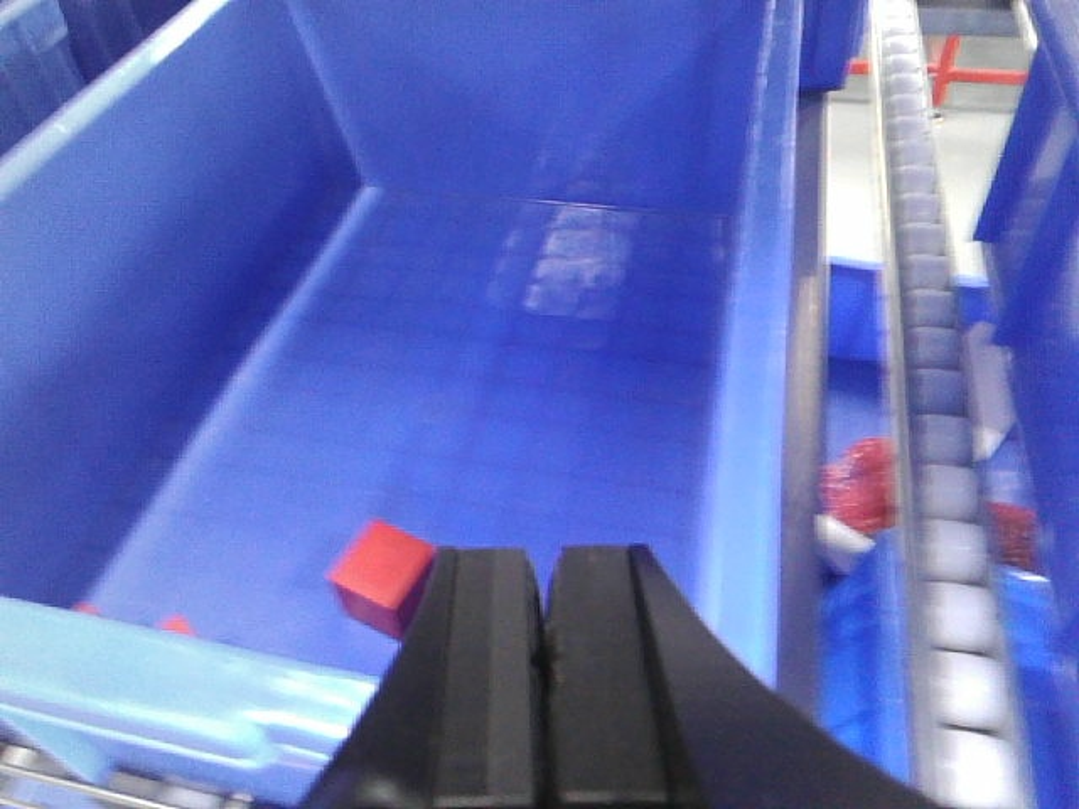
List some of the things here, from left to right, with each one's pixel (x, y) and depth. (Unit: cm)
1. blue plastic bin: [39, 71]; 52.9 cm
2. blue plastic bin: [287, 277]; 58.1 cm
3. red object: [380, 578]; 36.9 cm
4. blue plastic bin: [833, 29]; 65.1 cm
5. metal roller rail: [968, 749]; 35.8 cm
6. blue plastic bin: [1029, 226]; 48.1 cm

